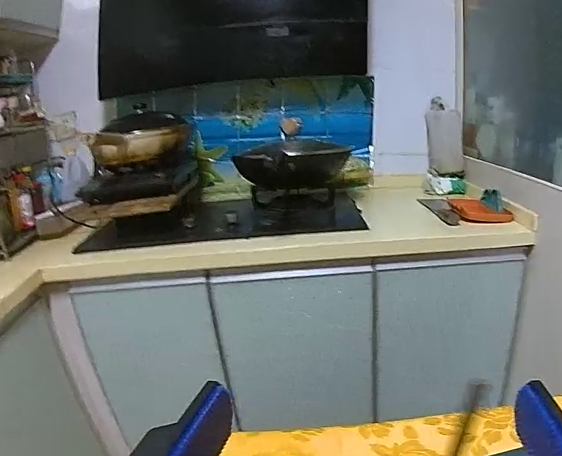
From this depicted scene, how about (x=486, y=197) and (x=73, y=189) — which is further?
(x=73, y=189)

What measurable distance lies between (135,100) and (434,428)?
1322 mm

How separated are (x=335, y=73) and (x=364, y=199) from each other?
1.298 feet

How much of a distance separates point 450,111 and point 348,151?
43.3cm

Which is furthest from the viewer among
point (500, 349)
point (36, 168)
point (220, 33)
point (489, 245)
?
point (36, 168)

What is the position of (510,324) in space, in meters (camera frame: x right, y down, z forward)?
(0.581, 0.241, 0.920)

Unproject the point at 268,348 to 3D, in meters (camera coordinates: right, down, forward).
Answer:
(-0.034, 0.278, 0.942)

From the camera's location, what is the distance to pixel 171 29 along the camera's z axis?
3.752ft

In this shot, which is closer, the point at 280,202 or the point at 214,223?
the point at 214,223

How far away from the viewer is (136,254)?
3.000 ft

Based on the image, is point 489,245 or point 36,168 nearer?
point 489,245

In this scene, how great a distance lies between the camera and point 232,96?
132.9cm

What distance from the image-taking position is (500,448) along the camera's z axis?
39.3 cm

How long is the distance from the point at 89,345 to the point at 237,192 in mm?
684

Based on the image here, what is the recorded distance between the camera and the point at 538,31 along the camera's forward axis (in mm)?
763

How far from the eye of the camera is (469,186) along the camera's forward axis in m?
1.23

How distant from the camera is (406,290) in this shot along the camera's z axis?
2.935 ft

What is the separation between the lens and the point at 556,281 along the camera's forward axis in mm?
750

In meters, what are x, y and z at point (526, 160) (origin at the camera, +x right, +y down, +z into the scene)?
(0.599, -0.186, 0.898)

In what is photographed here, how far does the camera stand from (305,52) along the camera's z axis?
3.828ft

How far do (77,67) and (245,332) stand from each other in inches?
44.20

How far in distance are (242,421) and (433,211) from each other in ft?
2.48

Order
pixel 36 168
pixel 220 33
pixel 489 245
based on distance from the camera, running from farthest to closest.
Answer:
pixel 36 168 > pixel 220 33 > pixel 489 245
